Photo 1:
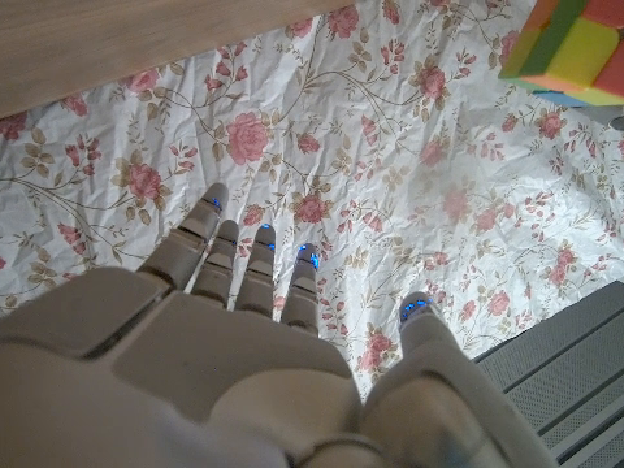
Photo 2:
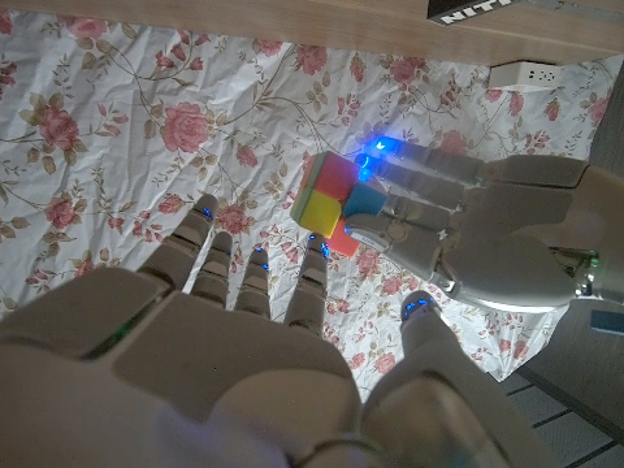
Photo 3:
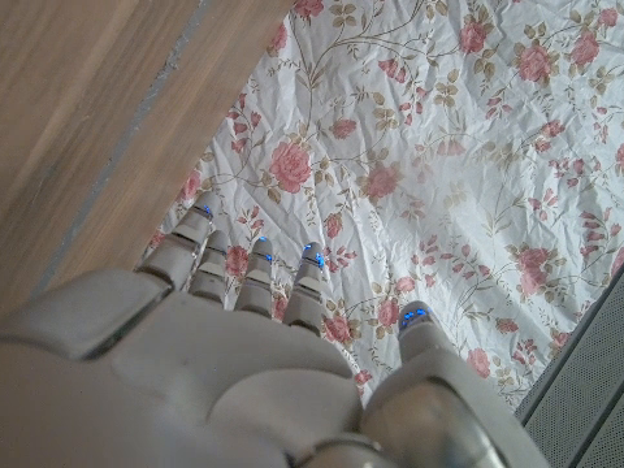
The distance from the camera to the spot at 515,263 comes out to 64 cm.
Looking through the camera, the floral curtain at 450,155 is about 59 cm away.
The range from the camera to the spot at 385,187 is 58 cm.
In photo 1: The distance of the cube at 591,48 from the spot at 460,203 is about 55 cm.
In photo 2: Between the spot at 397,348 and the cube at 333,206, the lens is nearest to the cube at 333,206.
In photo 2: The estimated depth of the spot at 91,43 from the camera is 43 cm.
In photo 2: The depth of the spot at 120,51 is 44 cm.
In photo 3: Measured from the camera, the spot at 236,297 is 54 cm away.
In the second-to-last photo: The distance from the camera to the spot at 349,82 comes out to 60 cm.
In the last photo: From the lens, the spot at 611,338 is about 122 cm away.
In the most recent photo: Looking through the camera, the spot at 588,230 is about 63 cm away.
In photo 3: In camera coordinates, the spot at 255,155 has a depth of 53 cm.
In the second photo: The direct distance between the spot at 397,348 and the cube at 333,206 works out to 73 cm.
